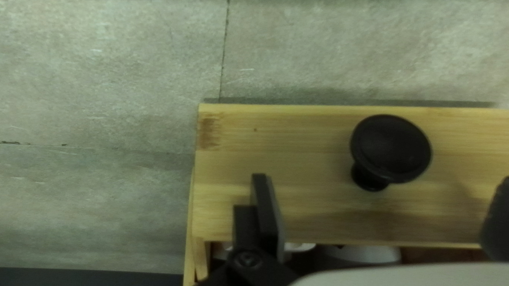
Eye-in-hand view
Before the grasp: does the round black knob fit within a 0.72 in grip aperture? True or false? False.
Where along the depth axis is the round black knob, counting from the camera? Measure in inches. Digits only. 6.4
